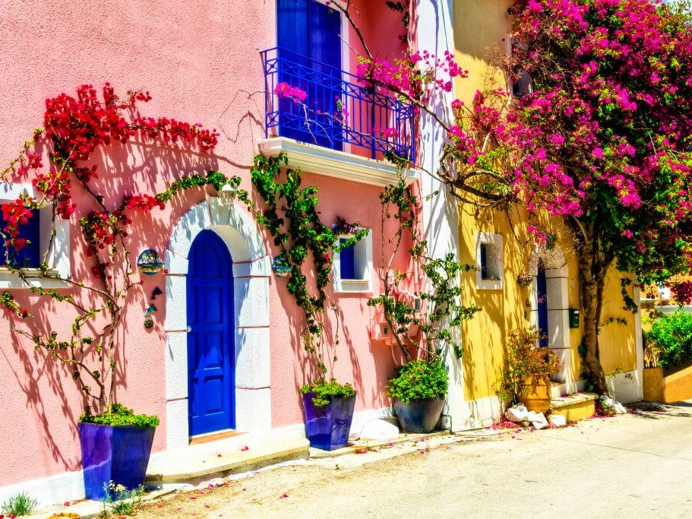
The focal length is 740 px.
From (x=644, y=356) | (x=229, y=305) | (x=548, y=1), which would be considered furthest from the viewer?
(x=644, y=356)

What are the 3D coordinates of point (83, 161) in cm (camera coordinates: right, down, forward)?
(-245, -91, 693)

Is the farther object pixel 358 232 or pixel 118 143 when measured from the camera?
pixel 358 232

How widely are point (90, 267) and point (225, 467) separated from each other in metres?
2.41

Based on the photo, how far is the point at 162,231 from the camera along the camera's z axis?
767 cm

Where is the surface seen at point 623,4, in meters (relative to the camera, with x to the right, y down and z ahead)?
(4.50, -4.15, 11.90)

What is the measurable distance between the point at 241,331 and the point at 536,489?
3.71 metres

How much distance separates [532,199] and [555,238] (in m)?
1.92

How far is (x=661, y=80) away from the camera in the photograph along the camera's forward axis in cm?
1192

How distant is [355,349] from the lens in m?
9.96

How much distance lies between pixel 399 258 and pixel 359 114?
2.19 meters

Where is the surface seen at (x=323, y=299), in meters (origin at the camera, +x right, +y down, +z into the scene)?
(-0.29, 0.51, 9.45)

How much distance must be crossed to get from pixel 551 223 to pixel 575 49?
10.1ft

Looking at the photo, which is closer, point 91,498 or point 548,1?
point 91,498

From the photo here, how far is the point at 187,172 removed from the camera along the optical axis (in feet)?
26.2

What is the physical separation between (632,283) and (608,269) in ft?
2.97

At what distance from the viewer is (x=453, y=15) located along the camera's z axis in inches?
451

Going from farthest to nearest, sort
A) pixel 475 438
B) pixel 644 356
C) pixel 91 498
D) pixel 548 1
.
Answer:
pixel 644 356
pixel 548 1
pixel 475 438
pixel 91 498

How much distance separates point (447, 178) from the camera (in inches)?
435

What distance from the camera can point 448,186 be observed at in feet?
36.6

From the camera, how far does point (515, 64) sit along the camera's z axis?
1249 centimetres

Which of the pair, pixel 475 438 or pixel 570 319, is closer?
pixel 475 438

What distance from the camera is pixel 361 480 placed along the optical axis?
789cm
